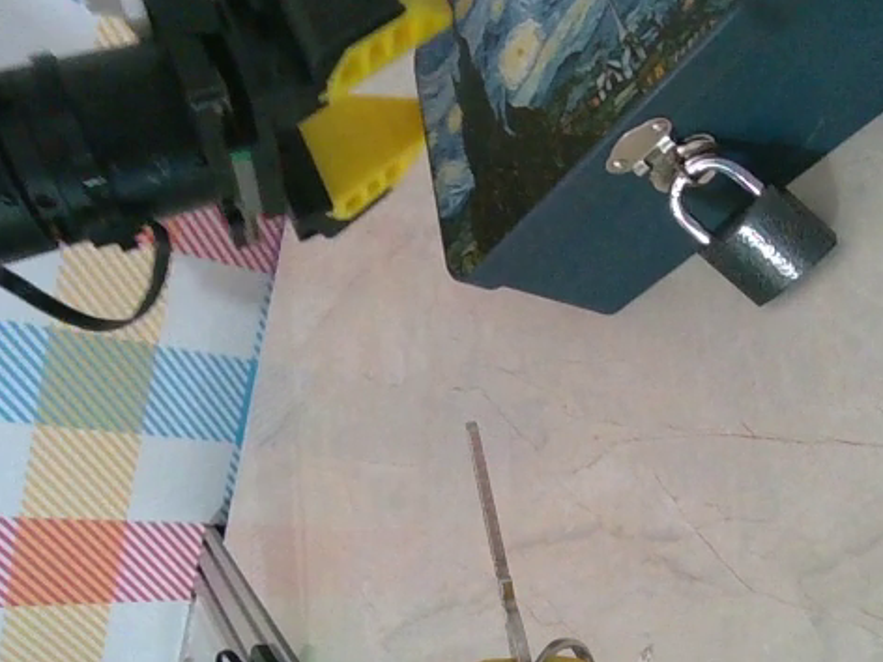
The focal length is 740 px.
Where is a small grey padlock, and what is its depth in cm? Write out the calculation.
Pixel: (766, 245)
Endpoints: (685, 169), (803, 275)
Size in pixels = √((803 − 685)² + (275 − 169)²) = 159 px
Physical size ≈ 4.9 cm
Distance from the camera = focal length × physical size ÷ size in pixels = 740 × 4.9 ÷ 159 = 22.8 cm
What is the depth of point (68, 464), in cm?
67.0
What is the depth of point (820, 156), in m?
0.235
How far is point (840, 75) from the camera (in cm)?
20.4
